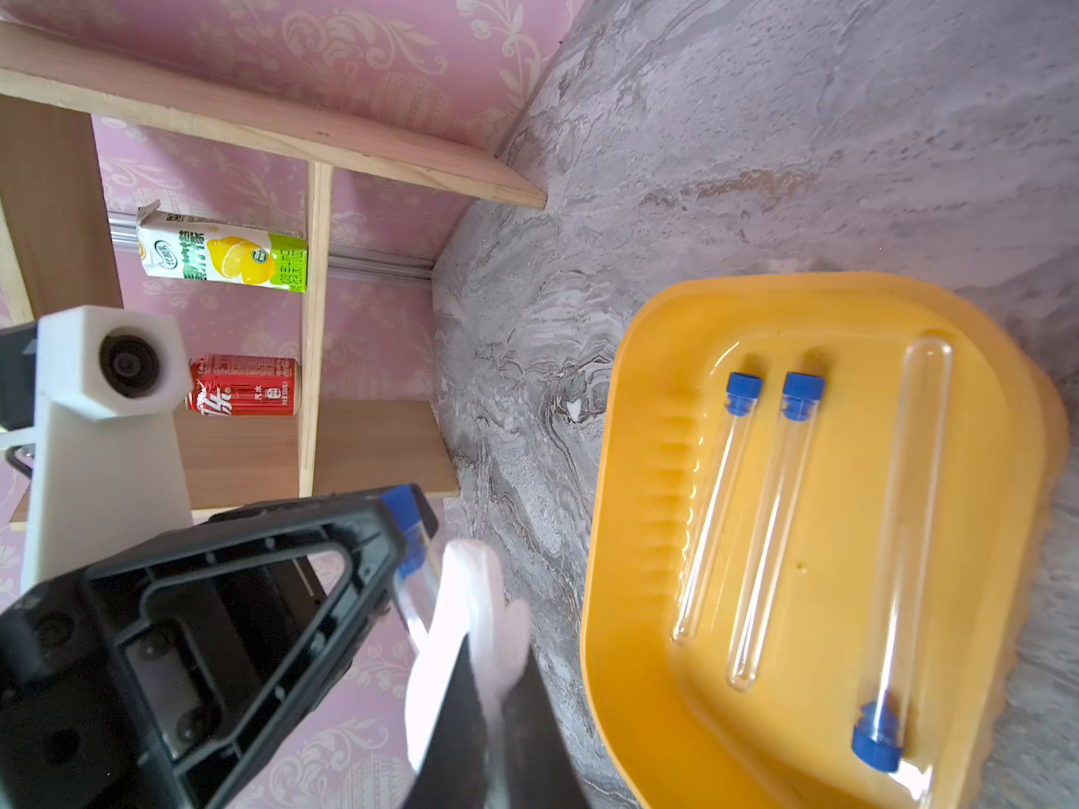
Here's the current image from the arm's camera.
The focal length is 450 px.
**The tube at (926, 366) would linger in the frame longest under a pan in which direction, left or right?**
Right

**Does the tube come after or before the image centre in a right-to-left scan?**
Before

